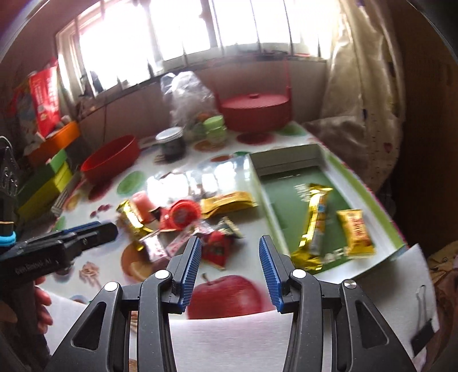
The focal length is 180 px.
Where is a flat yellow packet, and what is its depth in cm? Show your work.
Position in the image: (229, 202)
Edges: (224, 194), (228, 212)
Size in pixels = sqrt((228 - 224)^2 + (212 - 194)^2) = 18 px
Real size ≈ 2.7 cm
Depth = focal length * real size / size in pixels = 180 * 2.7 / 18 = 27.0 cm
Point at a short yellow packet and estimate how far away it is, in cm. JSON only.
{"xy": [356, 232], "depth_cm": 16.6}
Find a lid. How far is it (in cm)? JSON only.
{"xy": [254, 100], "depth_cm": 45.7}
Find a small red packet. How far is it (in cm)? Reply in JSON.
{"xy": [216, 252], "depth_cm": 20.2}
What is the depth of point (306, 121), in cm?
66.6
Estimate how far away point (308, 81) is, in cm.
56.7
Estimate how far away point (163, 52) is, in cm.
49.2
